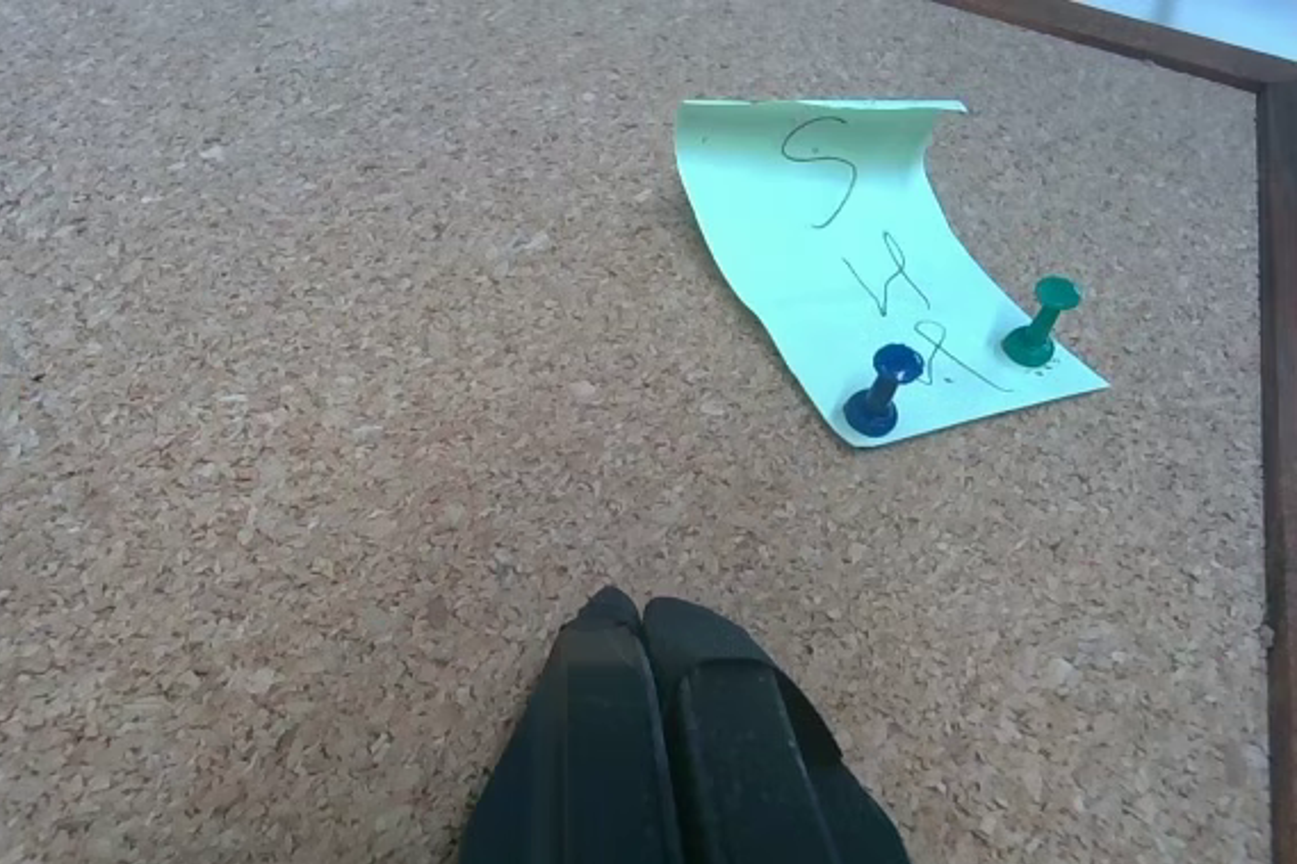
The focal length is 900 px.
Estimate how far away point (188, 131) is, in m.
0.162
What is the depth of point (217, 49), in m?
0.181
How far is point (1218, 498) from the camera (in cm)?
13.2
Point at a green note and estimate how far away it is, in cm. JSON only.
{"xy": [876, 261], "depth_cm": 15.8}
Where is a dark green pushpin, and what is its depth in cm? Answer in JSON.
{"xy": [1040, 320], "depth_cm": 13.9}
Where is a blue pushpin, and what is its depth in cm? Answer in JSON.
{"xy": [885, 395], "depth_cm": 12.7}
